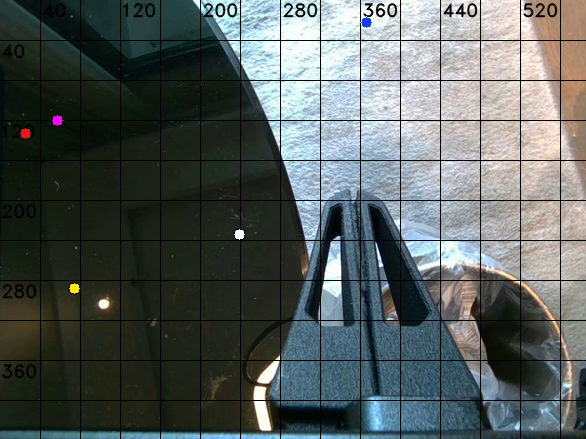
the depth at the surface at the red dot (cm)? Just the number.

29.8

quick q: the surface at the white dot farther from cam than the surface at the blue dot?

No.

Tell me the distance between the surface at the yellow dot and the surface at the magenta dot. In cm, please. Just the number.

12.0

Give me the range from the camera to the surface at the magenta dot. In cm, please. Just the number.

29.5

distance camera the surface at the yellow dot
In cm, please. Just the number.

27.8

